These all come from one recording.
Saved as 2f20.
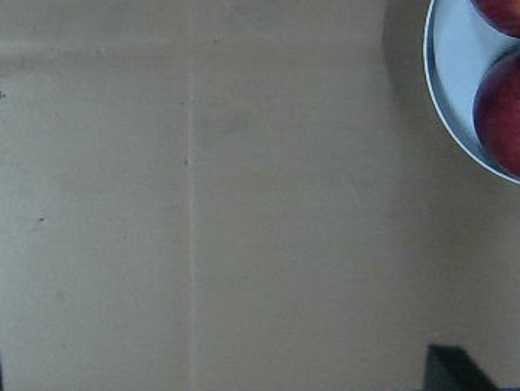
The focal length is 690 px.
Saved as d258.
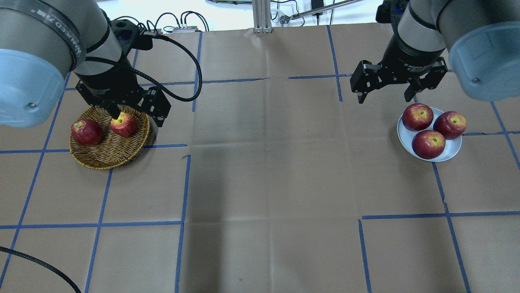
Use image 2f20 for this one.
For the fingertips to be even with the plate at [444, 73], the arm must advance 28 cm.
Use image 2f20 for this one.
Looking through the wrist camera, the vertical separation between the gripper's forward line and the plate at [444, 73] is 5 cm up.
